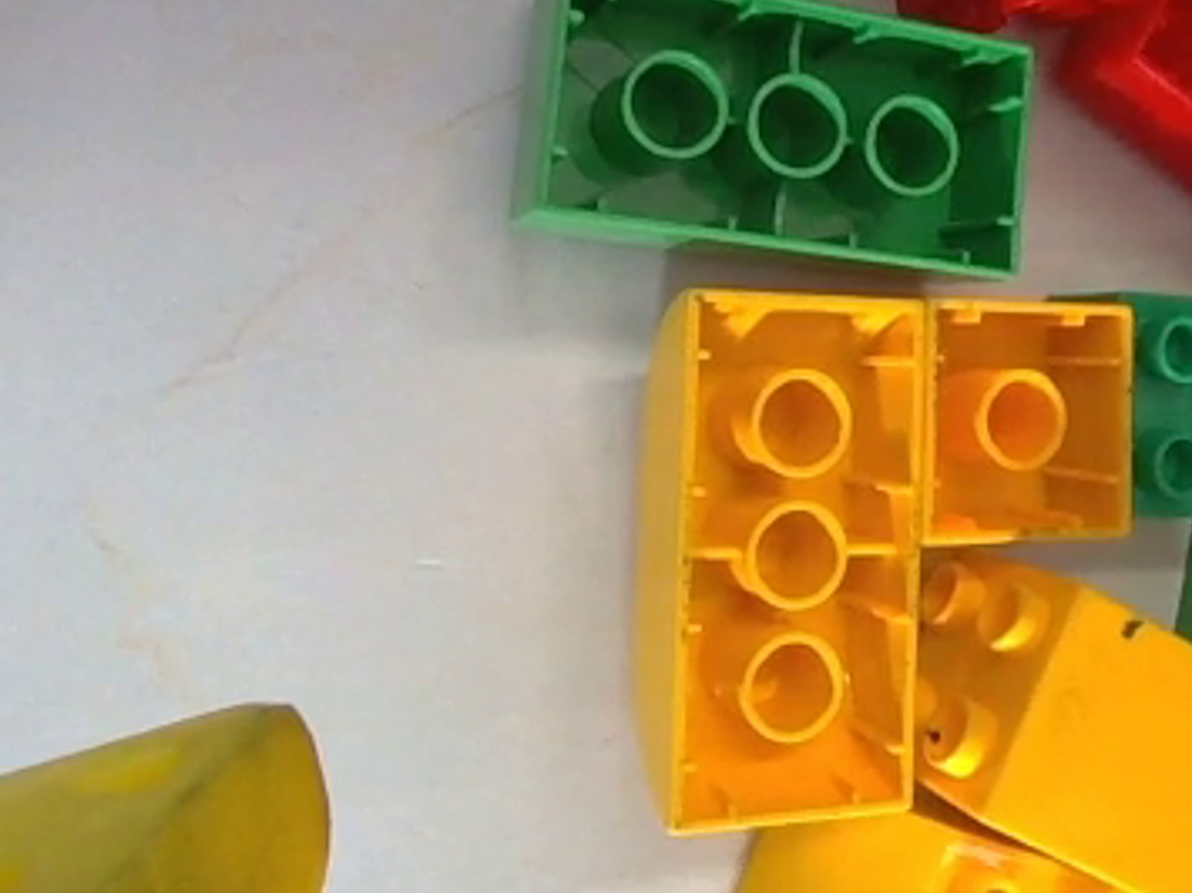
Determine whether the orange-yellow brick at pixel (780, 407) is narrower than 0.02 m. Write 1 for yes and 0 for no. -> 0
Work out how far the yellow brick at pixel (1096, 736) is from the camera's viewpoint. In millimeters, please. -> Approx. 165 mm.
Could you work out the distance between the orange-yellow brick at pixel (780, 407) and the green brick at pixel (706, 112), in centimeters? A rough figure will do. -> Approx. 4 cm.
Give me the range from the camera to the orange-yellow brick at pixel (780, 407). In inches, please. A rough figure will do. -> Approx. 6 in.
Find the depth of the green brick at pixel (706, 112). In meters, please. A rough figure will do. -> Approx. 0.16 m.
